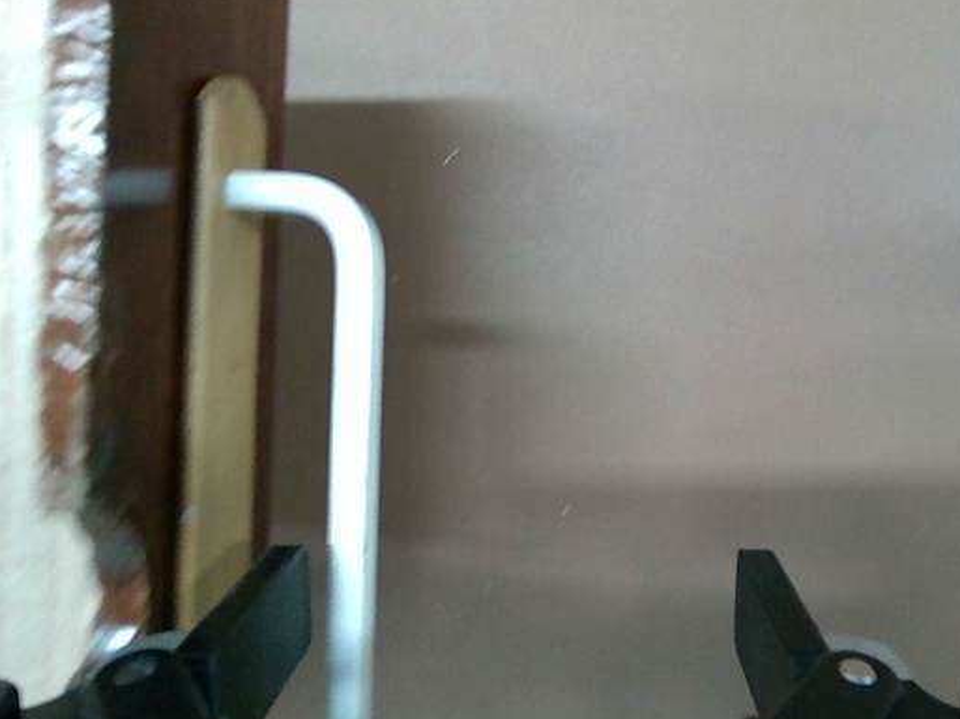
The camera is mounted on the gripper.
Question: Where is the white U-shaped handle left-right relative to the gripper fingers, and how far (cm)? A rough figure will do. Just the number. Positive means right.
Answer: -4

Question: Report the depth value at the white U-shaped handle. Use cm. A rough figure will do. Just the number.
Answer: 15

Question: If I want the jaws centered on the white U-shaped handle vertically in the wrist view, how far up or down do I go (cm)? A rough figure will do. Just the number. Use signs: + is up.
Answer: +8

